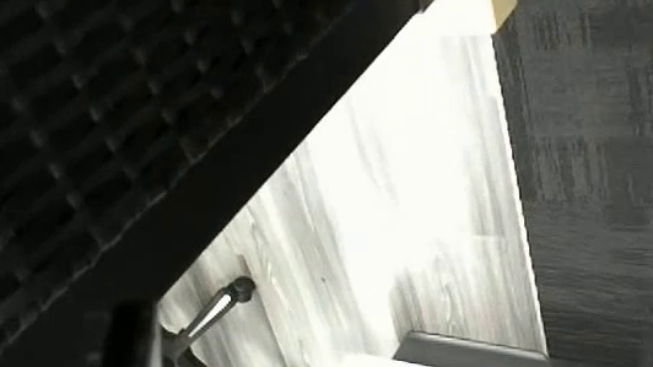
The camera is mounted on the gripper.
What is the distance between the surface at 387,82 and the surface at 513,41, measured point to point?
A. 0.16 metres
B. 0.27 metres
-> B.
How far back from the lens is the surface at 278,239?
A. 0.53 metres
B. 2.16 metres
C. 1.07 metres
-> B.
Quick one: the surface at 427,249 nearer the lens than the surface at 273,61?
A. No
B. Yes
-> A.
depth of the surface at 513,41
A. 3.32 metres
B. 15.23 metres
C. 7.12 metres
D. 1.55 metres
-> D.
